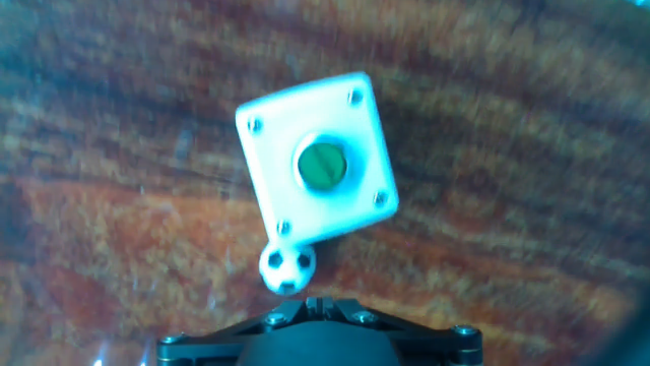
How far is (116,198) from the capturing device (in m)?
0.292

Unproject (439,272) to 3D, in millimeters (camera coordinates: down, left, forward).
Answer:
(66, -78, 324)

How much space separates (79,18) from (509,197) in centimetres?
30.1

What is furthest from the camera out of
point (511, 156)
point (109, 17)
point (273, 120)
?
point (511, 156)

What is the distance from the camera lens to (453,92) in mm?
309

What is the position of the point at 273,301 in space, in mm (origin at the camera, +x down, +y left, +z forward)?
(83, 37, 312)

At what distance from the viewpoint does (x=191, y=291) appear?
0.999 feet

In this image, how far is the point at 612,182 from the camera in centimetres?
33.1

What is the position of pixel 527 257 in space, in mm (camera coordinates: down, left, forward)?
(57, -143, 330)

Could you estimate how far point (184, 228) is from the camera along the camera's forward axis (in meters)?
0.299

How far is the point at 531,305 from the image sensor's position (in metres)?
0.335

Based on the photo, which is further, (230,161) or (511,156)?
(511,156)

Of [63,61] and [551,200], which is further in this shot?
[551,200]

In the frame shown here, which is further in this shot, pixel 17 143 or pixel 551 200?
pixel 551 200

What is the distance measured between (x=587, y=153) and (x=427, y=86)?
0.126m

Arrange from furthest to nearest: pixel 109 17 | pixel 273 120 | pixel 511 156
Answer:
1. pixel 511 156
2. pixel 109 17
3. pixel 273 120

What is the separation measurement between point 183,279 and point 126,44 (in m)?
0.152

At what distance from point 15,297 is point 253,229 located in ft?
0.507

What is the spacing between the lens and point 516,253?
329 millimetres

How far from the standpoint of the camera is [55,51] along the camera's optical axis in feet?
0.910

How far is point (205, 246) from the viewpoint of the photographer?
0.302m

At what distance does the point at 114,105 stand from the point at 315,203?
0.148m

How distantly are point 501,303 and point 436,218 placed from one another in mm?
81
